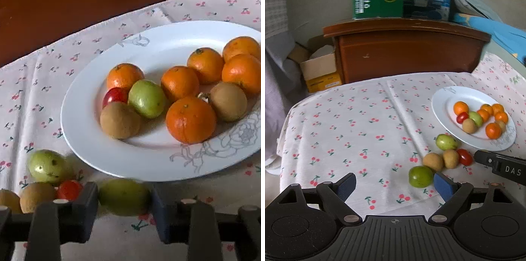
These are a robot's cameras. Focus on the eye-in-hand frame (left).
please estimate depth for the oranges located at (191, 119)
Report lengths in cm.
17.4 centimetres

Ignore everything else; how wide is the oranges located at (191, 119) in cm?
3.3 centimetres

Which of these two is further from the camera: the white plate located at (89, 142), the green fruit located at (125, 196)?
the white plate

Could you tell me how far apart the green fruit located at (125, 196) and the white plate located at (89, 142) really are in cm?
8.4 centimetres

